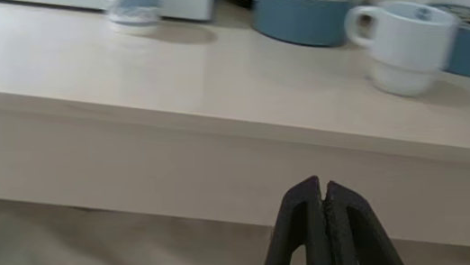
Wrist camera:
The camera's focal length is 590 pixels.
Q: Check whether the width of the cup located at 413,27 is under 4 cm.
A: No.
